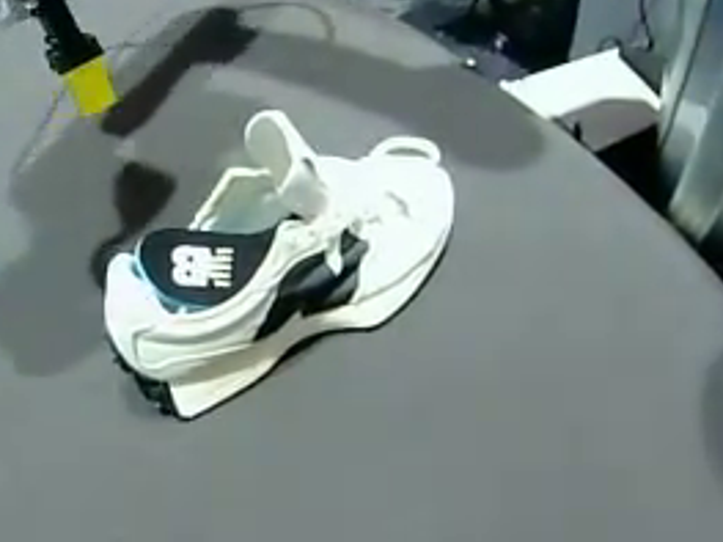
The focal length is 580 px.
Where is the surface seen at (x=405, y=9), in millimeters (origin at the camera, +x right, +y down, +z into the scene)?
(237, -1146, 2380)

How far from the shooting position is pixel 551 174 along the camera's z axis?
55.2cm

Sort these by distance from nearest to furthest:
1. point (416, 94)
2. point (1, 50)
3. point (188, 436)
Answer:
point (188, 436) → point (416, 94) → point (1, 50)

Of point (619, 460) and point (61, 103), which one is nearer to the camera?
point (619, 460)

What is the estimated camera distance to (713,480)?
0.364m

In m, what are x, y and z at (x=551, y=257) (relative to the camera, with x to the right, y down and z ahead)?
(0.164, -0.016, 0.486)

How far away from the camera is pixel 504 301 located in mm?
456

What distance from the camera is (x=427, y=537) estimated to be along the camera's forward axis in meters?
0.340

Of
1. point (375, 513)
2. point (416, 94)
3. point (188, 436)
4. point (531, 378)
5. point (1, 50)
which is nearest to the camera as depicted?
point (375, 513)

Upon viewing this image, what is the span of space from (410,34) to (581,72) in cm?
54.0

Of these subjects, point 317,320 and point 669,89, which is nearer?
point 317,320

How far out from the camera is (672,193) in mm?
823

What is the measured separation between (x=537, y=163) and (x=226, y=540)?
446 millimetres

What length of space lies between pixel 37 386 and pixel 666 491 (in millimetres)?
488

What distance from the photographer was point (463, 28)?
7.468ft

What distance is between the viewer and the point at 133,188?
0.537 metres

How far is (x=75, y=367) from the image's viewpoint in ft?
1.352

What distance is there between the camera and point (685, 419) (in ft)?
1.294

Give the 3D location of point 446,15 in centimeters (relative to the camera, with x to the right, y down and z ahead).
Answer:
(41.0, -111.4, 235.5)

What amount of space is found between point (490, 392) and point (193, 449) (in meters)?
0.214

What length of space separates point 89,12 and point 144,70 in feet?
0.926

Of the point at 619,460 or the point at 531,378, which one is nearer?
the point at 619,460
